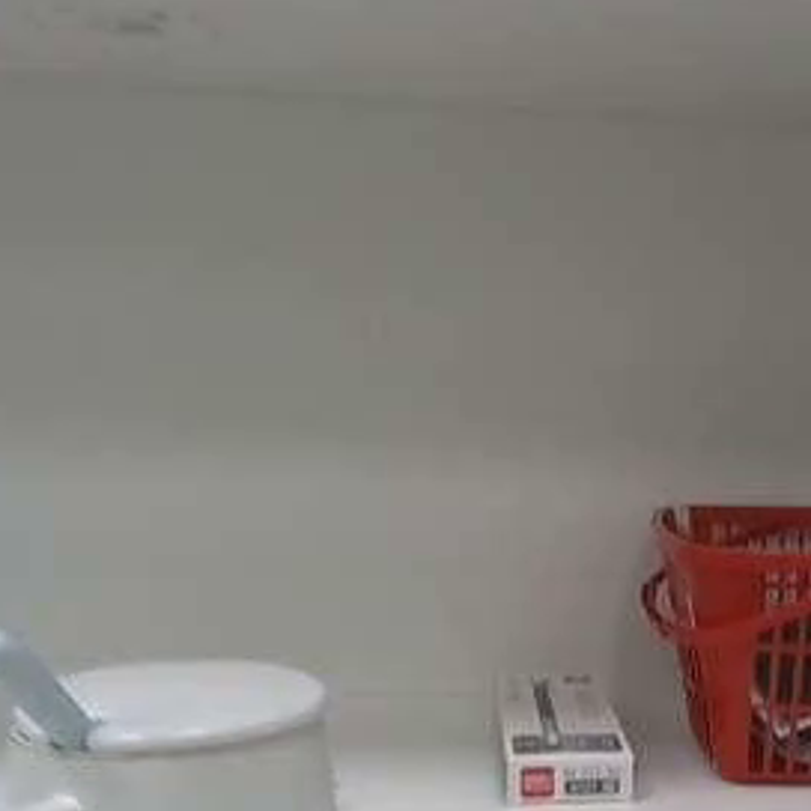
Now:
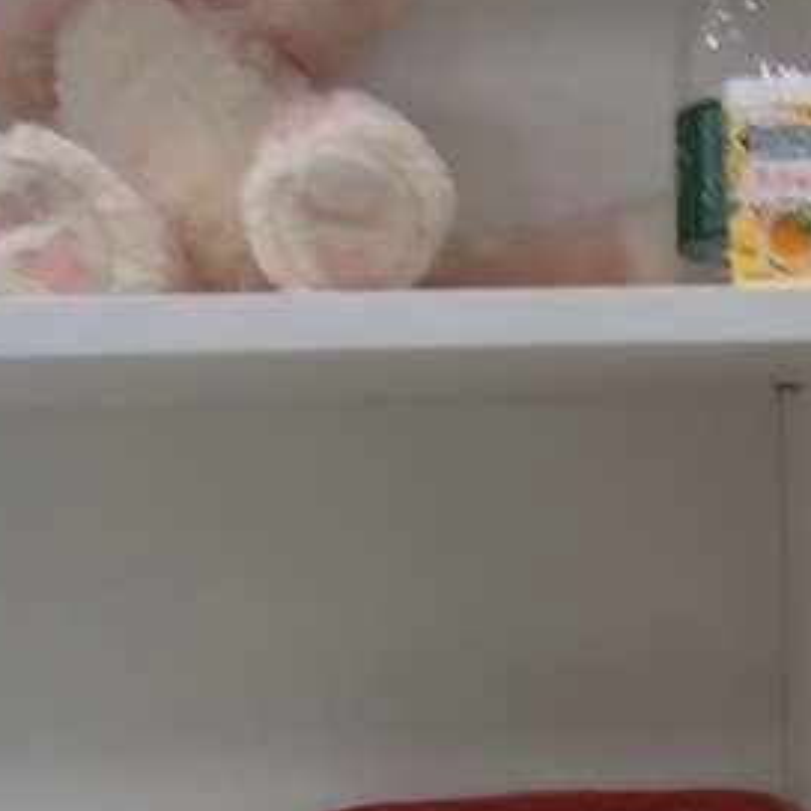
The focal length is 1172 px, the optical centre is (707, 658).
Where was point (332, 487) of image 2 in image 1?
[683, 199]
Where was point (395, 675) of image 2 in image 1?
[723, 386]
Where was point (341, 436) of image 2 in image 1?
[696, 150]
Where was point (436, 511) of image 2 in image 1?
[776, 231]
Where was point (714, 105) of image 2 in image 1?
out of view
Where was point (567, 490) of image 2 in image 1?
out of view
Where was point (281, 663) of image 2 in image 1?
[620, 366]
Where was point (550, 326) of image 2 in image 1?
out of view
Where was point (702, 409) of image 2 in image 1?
out of view
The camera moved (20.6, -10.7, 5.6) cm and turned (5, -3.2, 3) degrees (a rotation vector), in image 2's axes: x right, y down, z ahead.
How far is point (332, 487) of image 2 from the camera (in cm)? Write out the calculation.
Match in image 1: (683, 199)
Lens distortion: small
With the camera's turn undone = (683, 199) rotated by (-5, 3.2, -3) degrees = (728, 313)
Shift in x = 728 - 332 = 396 px
Pixels from centre = 728 - 707 = 21 px
Depth = (focal length × move right - pixels from centre × move ahead) / shift = (1172 × 20.6 - 21 × 5.6) / 396 = (24143.2 - 117.6) / 396 = 24025.6 / 396 = 60.7 cm
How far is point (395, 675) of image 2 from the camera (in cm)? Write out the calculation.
Match in image 1: (723, 386)
Lens distortion: small
With the camera's turn undone = (723, 386) rotated by (-5, 3.2, -3) degrees = (776, 489)
Shift in x = 776 - 395 = 381 px
Pixels from centre = 776 - 707 = 69 px
Depth = (focal length × move right - pixels from centre × move ahead) / shift = (1172 × 20.6 - 69 × 5.6) / 381 = (24143.2 - 386.4) / 381 = 23756.8 / 381 = 62.4 cm
